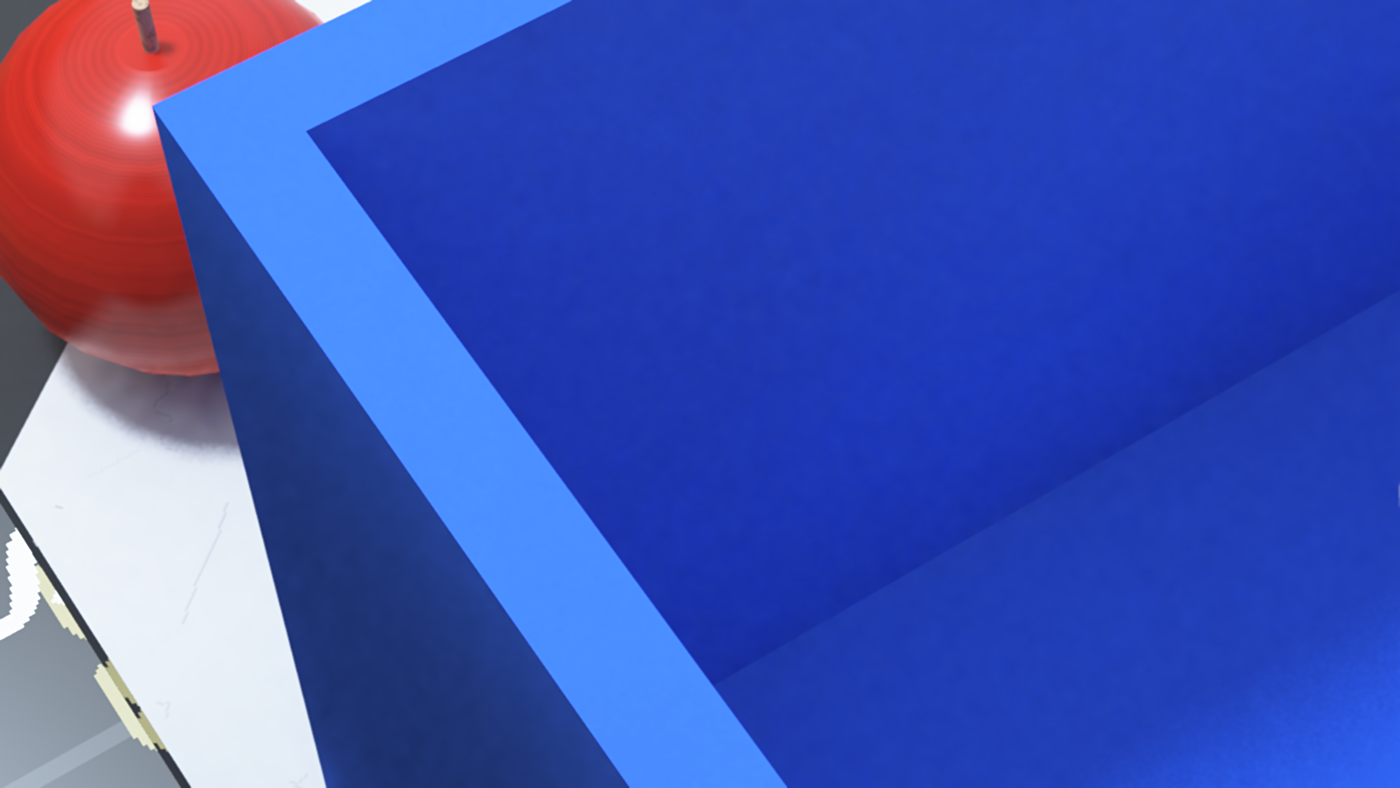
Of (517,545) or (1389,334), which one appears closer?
(517,545)

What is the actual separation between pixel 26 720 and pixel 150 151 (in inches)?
8.96

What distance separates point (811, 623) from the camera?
47.1 cm

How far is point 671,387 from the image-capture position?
39.4 cm

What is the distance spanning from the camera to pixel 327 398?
308 mm

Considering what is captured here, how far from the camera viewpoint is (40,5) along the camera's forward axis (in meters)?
0.551

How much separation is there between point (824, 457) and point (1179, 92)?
0.071 meters

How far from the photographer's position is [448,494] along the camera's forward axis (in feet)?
0.950

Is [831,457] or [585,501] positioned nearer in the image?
[585,501]

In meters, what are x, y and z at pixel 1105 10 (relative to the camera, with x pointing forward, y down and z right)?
(0.387, -0.048, 0.051)

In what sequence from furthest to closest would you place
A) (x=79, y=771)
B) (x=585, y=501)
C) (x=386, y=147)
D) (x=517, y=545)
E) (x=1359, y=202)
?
1. (x=1359, y=202)
2. (x=585, y=501)
3. (x=386, y=147)
4. (x=517, y=545)
5. (x=79, y=771)

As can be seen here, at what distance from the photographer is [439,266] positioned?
0.345m

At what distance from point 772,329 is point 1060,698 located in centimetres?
9.7

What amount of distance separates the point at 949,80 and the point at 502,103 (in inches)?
2.81

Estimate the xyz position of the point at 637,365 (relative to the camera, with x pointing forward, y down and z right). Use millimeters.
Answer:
(385, -4, -8)

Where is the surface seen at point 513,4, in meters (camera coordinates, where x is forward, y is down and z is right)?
(0.323, -0.041, -0.020)

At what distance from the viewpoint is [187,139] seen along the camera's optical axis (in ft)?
1.029

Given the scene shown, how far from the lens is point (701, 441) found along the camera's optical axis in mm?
409

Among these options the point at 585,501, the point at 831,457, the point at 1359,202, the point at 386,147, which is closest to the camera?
the point at 386,147

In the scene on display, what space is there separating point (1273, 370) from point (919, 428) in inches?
3.24

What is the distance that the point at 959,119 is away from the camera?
38.6cm

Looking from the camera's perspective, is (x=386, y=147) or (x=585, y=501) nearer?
(x=386, y=147)

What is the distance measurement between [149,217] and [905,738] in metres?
0.137
